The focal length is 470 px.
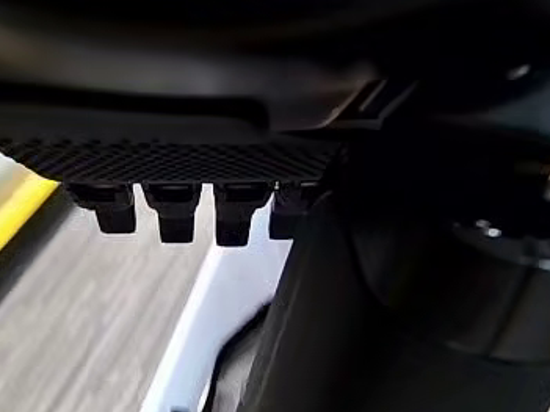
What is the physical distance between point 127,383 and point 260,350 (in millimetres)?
918

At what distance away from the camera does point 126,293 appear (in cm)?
110.4

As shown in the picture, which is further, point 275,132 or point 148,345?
point 148,345

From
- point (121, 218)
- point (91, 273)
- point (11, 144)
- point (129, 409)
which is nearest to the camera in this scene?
point (11, 144)

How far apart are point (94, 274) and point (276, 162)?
1.241 meters

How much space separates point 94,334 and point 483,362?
3.616 feet

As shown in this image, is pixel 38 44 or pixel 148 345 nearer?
pixel 38 44

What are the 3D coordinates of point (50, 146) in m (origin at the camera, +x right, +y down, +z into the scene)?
(-0.037, -0.010, 0.078)

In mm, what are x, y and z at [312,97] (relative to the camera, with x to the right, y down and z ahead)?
(4, -13, 62)

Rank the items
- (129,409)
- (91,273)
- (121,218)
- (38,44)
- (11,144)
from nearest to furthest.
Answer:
(38,44), (11,144), (121,218), (129,409), (91,273)

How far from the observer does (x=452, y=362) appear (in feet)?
0.227

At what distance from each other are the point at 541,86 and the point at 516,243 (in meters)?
0.019

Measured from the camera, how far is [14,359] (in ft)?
3.535

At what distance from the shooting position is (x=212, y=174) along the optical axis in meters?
0.089

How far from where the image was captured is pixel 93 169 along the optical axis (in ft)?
0.292

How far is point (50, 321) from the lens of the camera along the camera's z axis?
113.0cm

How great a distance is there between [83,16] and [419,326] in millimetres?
58

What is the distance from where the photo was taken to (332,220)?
0.073 metres

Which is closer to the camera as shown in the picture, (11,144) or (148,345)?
(11,144)

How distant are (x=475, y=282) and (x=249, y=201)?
60mm

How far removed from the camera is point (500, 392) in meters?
0.071

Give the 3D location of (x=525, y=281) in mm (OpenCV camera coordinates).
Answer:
(32, 10, 66)

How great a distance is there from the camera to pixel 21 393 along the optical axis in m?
0.978
